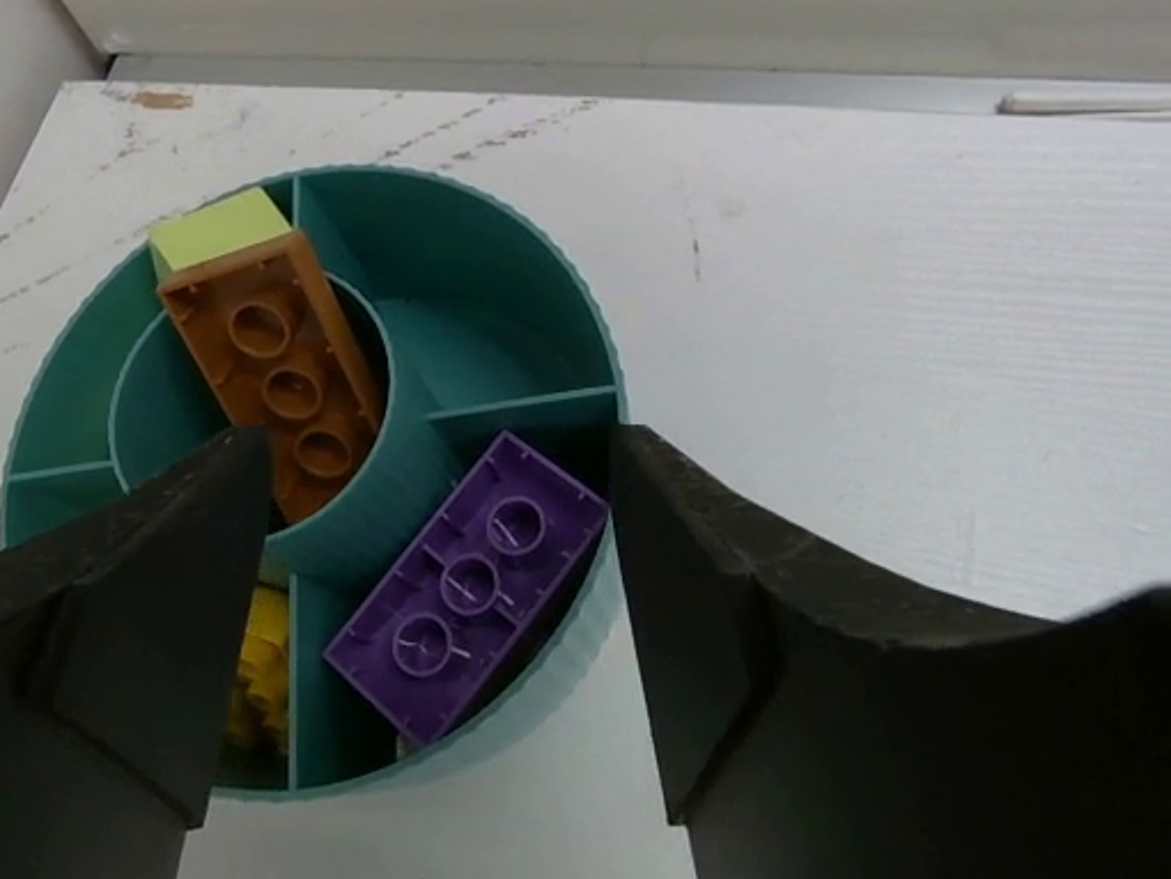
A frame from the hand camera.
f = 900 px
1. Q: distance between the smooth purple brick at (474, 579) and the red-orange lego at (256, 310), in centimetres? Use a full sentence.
Measured in 3D, the distance from the smooth purple brick at (474, 579) to the red-orange lego at (256, 310) is 7.4 cm.
